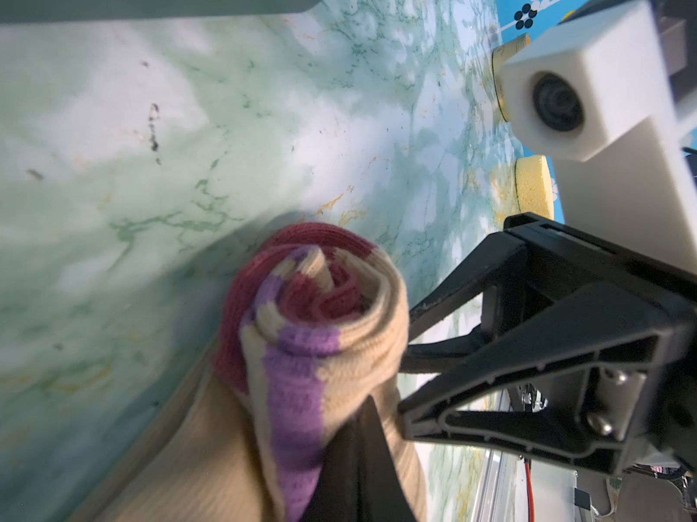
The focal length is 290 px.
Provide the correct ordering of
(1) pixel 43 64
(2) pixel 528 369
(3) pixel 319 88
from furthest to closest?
(3) pixel 319 88 → (2) pixel 528 369 → (1) pixel 43 64

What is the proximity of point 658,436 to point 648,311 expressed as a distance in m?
0.05

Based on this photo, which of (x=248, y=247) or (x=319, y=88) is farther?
(x=319, y=88)

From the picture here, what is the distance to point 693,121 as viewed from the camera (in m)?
0.07

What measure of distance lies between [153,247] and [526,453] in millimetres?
132

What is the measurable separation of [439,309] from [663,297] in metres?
0.07

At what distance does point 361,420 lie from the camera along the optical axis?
0.08 metres

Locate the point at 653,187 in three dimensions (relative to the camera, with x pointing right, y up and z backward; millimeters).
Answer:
(91, 21, -84)

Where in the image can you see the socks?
(326, 316)

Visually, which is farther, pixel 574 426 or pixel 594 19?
pixel 574 426

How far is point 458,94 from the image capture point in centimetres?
25.5

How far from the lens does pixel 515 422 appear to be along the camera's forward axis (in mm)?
108

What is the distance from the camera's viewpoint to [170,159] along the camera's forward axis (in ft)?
0.26

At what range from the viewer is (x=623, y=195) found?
3.74 inches

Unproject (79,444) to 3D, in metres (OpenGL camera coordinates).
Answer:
(-0.056, -0.035, -0.064)

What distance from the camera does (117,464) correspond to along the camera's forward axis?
0.07 m

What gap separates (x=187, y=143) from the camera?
0.267ft

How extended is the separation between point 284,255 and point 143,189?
0.04m
